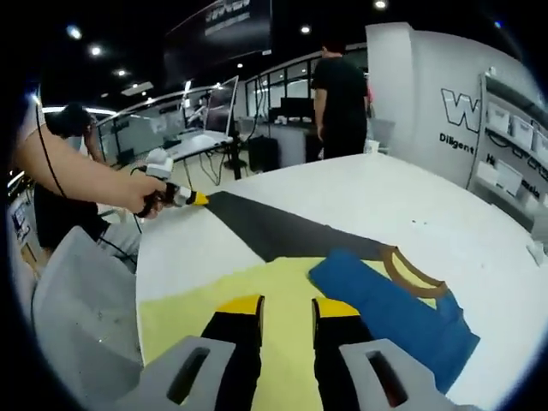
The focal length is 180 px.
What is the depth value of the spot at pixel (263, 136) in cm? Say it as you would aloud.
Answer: two hundred sixty-five centimetres
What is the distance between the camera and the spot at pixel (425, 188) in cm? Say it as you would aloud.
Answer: fifty-three centimetres
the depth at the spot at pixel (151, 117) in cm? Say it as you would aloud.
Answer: four hundred twenty-four centimetres
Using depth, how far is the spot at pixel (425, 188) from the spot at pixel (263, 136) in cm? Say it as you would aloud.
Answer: two hundred fifty-four centimetres
